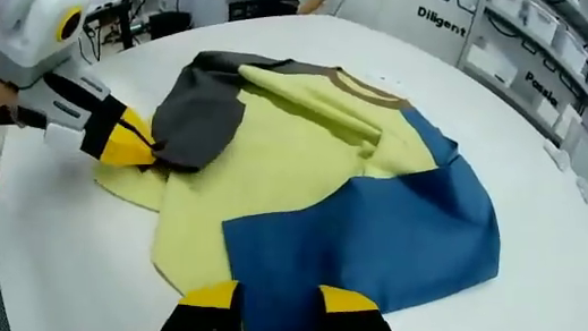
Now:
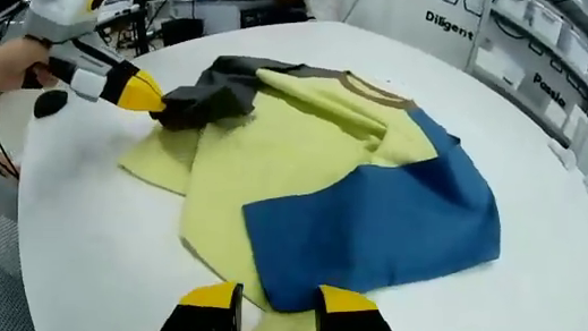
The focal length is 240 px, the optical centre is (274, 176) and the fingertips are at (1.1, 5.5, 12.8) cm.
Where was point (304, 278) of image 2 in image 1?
[288, 303]
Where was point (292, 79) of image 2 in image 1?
[279, 77]
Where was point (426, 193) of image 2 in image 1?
[423, 206]
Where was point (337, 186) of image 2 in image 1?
[327, 201]
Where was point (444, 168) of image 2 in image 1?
[443, 178]
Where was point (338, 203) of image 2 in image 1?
[328, 219]
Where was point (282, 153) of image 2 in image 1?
[266, 161]
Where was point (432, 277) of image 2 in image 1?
[429, 300]
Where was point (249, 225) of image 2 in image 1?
[229, 244]
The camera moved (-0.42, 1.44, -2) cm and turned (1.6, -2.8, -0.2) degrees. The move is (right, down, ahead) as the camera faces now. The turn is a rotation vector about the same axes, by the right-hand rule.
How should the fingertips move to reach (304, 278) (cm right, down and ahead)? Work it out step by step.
Match in image 1: (288, 303)
Lens distortion: too large to triangulate
Depth by eye ≈ 13.5 cm
Right of the camera ≈ 1.8 cm
Down from the camera ≈ 6.2 cm
From the fingertips = (right, down, depth) - fingertips = (1.8, 6.2, 13.5) - (1.1, 5.5, 12.8) = (0.7, 0.7, 0.7) cm
Between the fingers? maybe
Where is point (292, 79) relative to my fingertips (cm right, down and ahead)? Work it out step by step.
Match in image 1: (279, 77)
Lens distortion: small
With the camera's turn undone = (279, 77) rotated by (-1.6, 2.8, 0.2) degrees = (291, 85)
Parallax in y = 85 - 79 = 6 px, too small to triangulate
Depth by eye ≈ 29.2 cm
Right of the camera ≈ 2.4 cm
Down from the camera ≈ -12.5 cm
From the fingertips = (right, down, depth) - fingertips = (2.4, -12.5, 29.2) - (1.1, 5.5, 12.8) = (1.3, -18.0, 16.4) cm
Between the fingers? no
